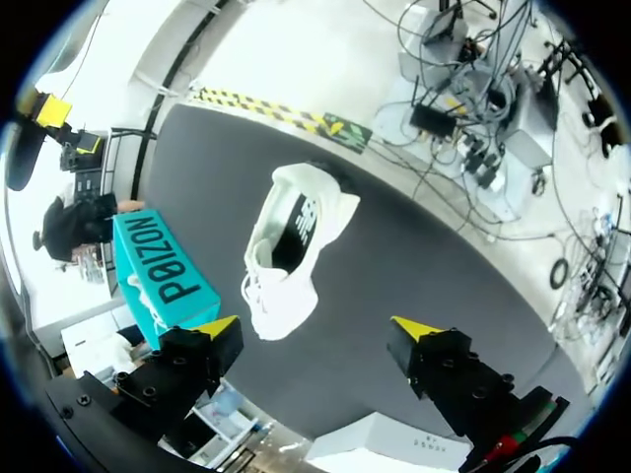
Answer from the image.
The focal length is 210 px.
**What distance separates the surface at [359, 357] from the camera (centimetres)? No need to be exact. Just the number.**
32

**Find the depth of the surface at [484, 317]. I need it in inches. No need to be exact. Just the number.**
9

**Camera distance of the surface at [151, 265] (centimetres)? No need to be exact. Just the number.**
37

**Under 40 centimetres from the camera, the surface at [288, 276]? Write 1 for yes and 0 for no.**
1

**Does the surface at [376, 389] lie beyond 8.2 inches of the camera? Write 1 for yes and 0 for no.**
1

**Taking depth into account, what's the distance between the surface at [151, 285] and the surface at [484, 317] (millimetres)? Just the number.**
616

